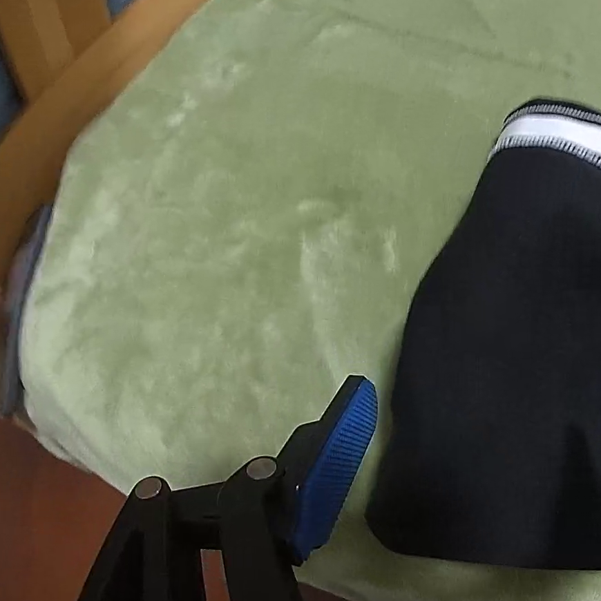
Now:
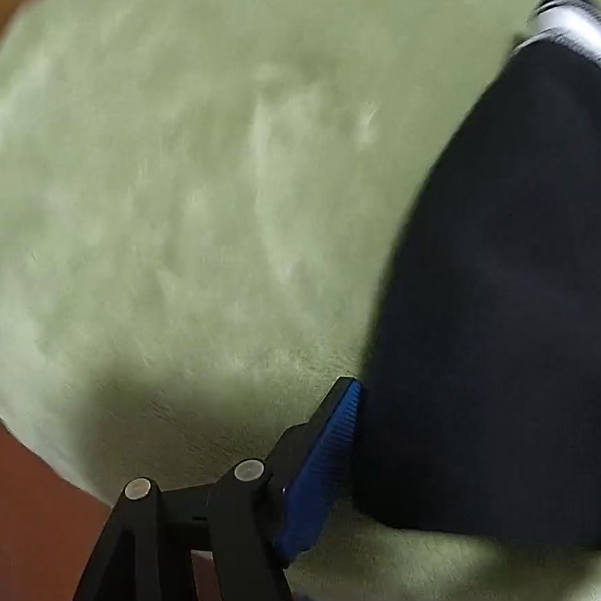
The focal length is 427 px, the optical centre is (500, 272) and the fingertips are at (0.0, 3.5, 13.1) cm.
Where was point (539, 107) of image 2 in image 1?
[520, 200]
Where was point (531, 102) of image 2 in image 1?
[512, 198]
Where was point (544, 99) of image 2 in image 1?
[524, 193]
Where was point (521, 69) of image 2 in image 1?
[497, 173]
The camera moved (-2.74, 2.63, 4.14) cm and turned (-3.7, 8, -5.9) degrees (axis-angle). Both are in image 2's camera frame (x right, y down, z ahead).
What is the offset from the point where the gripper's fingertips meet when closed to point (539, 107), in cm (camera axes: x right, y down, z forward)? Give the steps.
Same point in image 1: (520, 200)
Lens distortion: too large to triangulate
Depth: about 16.6 cm
Right of the camera: about 1.6 cm
Down from the camera: about -6.8 cm
Offset = (right, down, depth) - fingertips = (1.6, -6.8, 16.6) - (0.0, 3.5, 13.1) = (1.6, -10.3, 3.5) cm
Would closing now pinch that exact spot? no
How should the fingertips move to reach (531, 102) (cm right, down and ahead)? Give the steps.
Same point in image 1: (512, 198)
Lens distortion: too large to triangulate
Depth: about 16.7 cm
Right of the camera: about 1.3 cm
Down from the camera: about -7.1 cm
Offset = (right, down, depth) - fingertips = (1.3, -7.1, 16.7) - (0.0, 3.5, 13.1) = (1.3, -10.6, 3.6) cm
Would closing now pinch that exact spot? no
